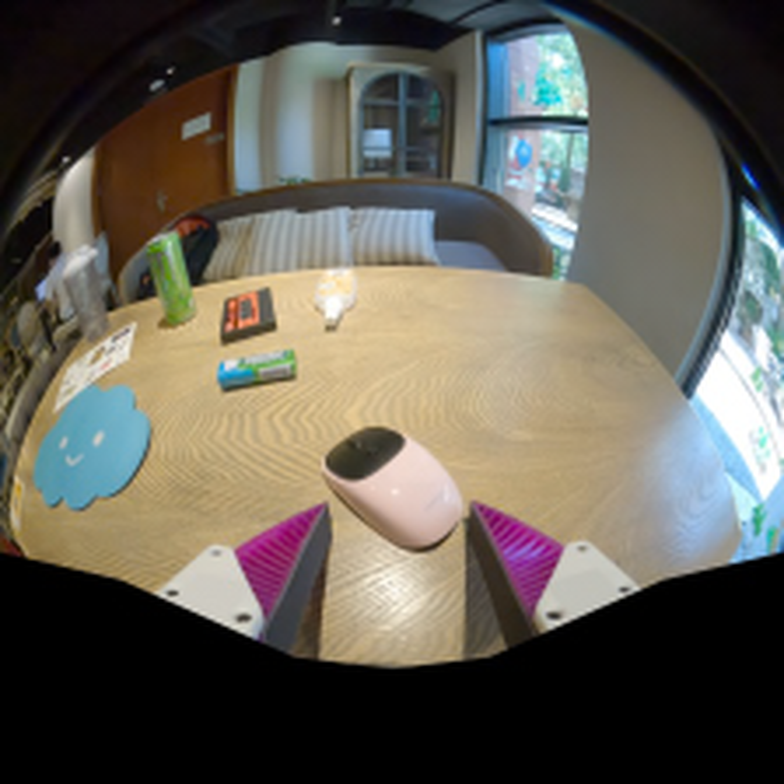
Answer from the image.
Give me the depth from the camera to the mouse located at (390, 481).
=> about 19.1 centimeters
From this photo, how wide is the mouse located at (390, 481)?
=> about 6.2 centimeters
